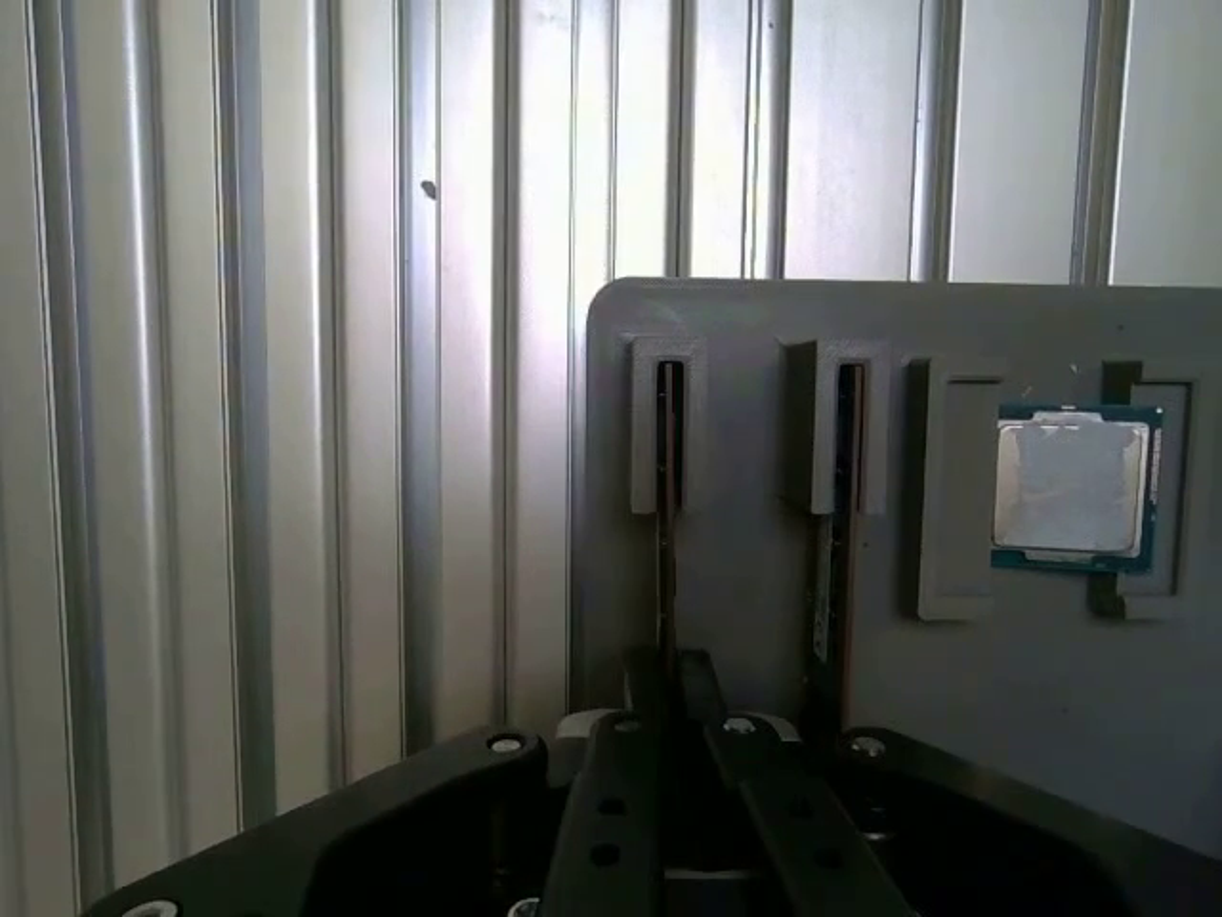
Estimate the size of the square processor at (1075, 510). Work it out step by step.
True span ~ 3.6 cm
Opposite edges: (1073, 568), (1080, 407)
Apparent span = sqrt((1080 - 1073)**2 + (568 - 407)**2) = 161 px
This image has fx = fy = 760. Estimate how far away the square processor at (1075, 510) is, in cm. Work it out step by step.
Depth = focal length * true span / apparent span = 760 * 3.6 / 161 = 17.0 cm
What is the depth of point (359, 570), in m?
0.18
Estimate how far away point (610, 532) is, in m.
0.17
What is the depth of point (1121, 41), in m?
0.17
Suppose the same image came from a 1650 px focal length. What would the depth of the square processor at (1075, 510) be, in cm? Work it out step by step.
Depth = focal length * true span / apparent span = 1650 * 3.6 / 161 = 36.9 cm
